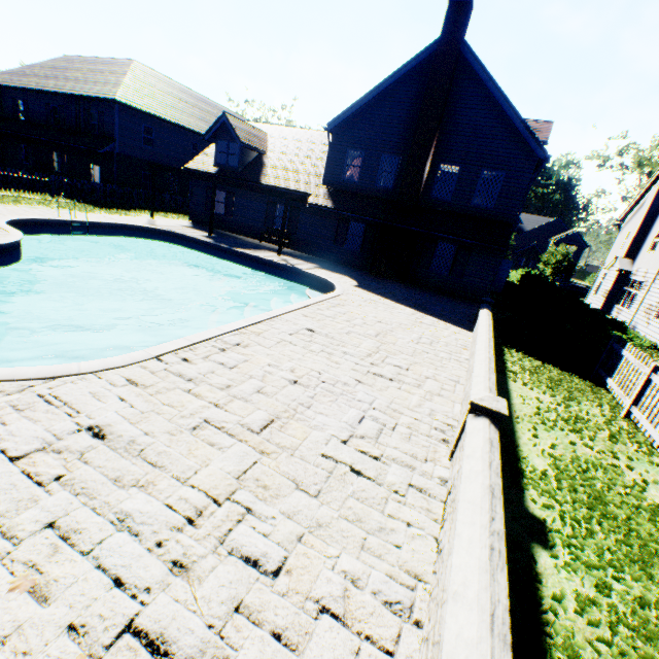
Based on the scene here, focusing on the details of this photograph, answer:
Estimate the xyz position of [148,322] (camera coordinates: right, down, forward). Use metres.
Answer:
(-6.82, -0.25, 12.44)

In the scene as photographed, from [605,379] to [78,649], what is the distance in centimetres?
1112

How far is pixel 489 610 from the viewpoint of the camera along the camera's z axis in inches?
76.4

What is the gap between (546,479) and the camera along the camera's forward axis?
15.0ft

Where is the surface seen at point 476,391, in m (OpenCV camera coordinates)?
(1.95, 0.83, 4.39)

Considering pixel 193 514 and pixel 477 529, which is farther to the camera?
pixel 193 514

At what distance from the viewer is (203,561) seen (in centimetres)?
265

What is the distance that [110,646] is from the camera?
208 centimetres

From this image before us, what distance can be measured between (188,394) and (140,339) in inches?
308

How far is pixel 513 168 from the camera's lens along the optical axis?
15.0 metres

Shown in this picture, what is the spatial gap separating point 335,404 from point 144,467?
107 inches

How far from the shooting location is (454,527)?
2.58m

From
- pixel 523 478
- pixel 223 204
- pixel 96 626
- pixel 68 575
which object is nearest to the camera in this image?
pixel 96 626

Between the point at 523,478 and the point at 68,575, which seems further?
the point at 523,478

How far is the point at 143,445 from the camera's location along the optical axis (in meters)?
3.64

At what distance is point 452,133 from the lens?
51.5ft

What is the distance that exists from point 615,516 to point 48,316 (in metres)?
15.2

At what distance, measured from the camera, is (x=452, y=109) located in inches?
609

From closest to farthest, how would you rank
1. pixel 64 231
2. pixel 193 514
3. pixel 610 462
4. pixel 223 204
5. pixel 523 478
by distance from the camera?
pixel 193 514, pixel 523 478, pixel 610 462, pixel 64 231, pixel 223 204

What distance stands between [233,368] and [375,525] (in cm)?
338

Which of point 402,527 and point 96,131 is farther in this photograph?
point 96,131

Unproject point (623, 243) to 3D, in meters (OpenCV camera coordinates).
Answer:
(22.37, -6.54, 25.08)

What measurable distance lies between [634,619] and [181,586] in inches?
154
